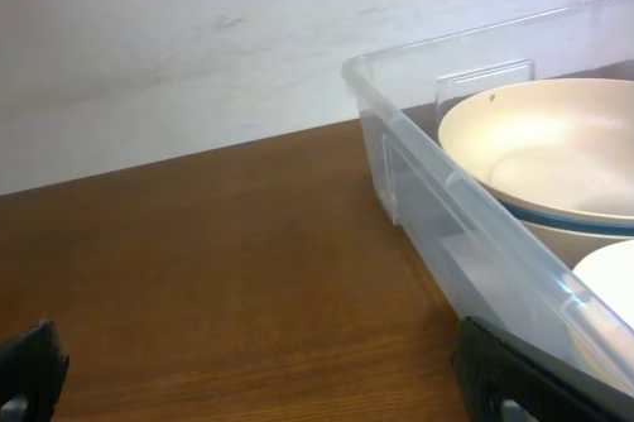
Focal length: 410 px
1. Tell me how much farther the gripper must advance to line up with the large bowl at pixel 557,139.
A: 28.8 cm
B: 16.0 cm
A
2. Measure the sideways offset of the large bowl at pixel 557,139 from the jaws.
A: right 27.1 cm
B: left 27.1 cm
A
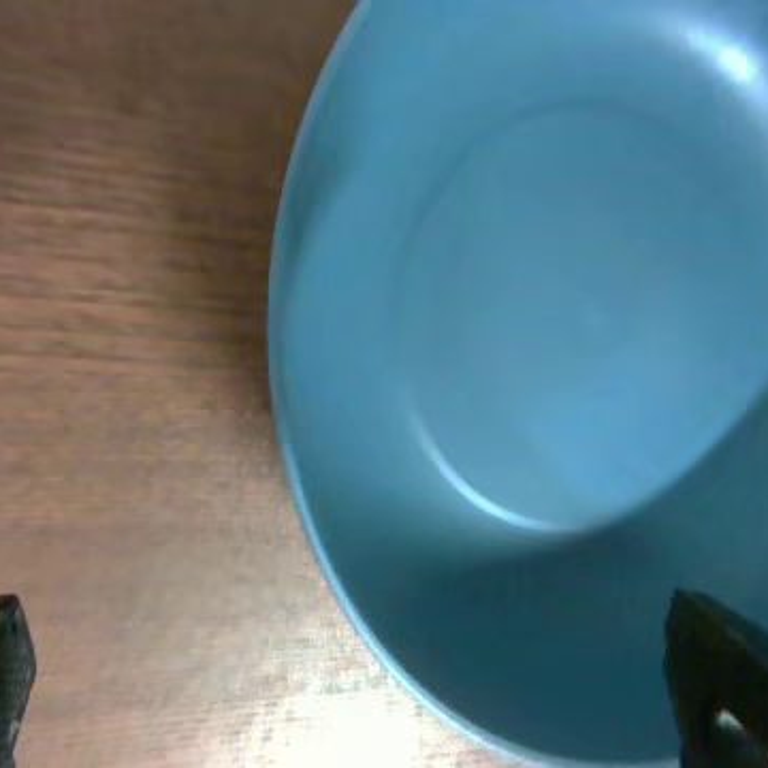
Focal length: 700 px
3. Tell me how much farther the gripper must advance to line up with the large bowl at pixel 647,274.
A: 7.0 cm
B: 12.7 cm
B
4. Measure the sideways offset of the large bowl at pixel 647,274 from the jaws.
A: right 9.2 cm
B: left 9.2 cm
A
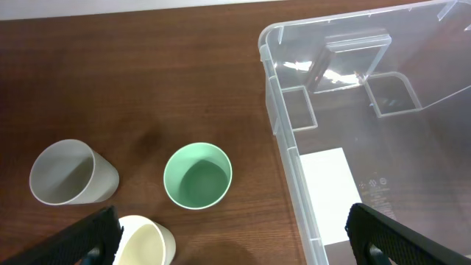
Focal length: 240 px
5. Tell me how much farther the gripper must advance to line up with the green cup at pixel 199,168.
A: 11.0 cm
B: 21.9 cm
B
6. Measure the sideways offset of the green cup at pixel 199,168 from the jaws.
A: right 5.4 cm
B: left 5.4 cm
B
